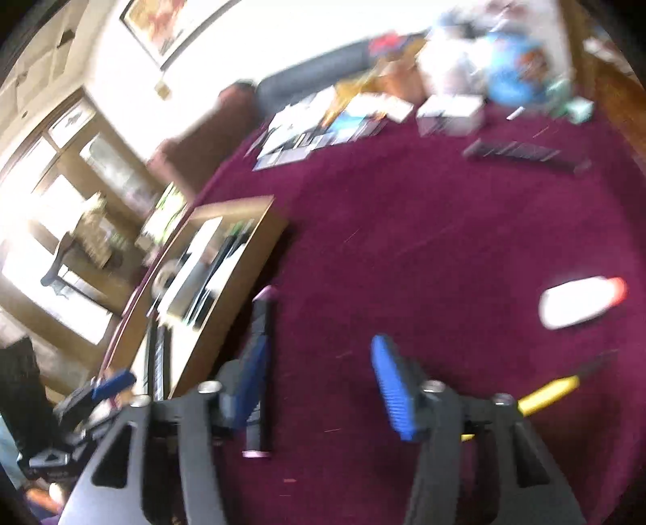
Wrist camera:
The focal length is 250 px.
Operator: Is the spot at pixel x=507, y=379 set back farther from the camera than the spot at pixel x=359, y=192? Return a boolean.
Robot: false
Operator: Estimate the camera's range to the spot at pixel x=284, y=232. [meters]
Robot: 0.294 metres
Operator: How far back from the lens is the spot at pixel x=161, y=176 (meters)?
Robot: 1.197 metres
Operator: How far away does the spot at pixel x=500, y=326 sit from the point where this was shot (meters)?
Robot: 0.134 metres
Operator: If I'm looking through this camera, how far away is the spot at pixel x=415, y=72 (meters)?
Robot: 0.305 metres
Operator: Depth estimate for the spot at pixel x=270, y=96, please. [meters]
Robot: 1.341 metres
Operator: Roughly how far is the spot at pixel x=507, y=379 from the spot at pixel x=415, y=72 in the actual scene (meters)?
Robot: 0.459 metres
